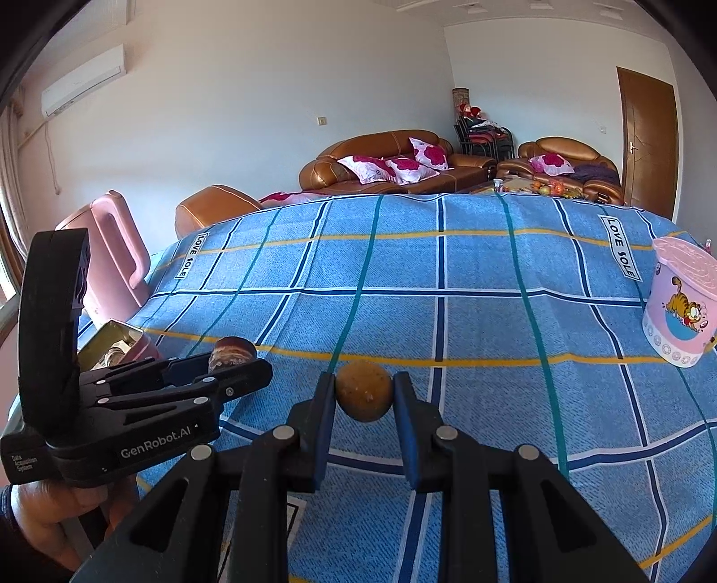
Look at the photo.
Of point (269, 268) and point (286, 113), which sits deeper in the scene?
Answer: point (286, 113)
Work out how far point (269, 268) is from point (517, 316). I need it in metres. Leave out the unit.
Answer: 0.28
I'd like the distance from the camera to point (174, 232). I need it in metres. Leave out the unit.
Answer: 1.85
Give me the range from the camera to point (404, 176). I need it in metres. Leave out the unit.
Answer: 2.18
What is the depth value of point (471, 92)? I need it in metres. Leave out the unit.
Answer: 2.96
